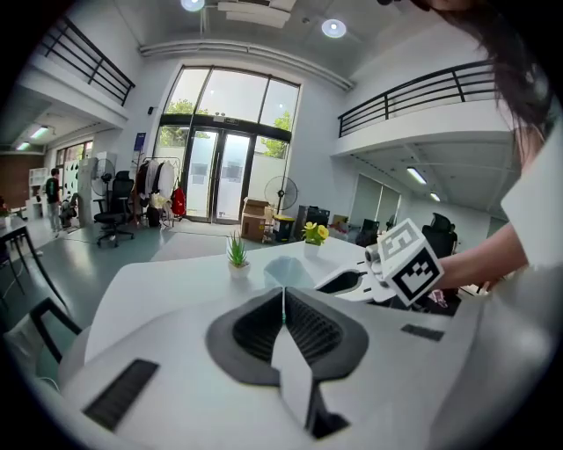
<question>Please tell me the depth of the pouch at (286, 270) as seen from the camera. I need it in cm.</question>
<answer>Approximately 35.0 centimetres</answer>
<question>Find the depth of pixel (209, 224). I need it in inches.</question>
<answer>Approximately 122.2 inches</answer>
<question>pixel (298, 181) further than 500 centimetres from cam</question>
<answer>Nope</answer>
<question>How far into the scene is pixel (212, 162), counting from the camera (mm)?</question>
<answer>Approximately 2851 millimetres</answer>
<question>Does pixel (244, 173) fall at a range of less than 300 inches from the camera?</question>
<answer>Yep</answer>
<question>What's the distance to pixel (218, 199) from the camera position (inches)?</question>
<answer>Approximately 123.6 inches</answer>
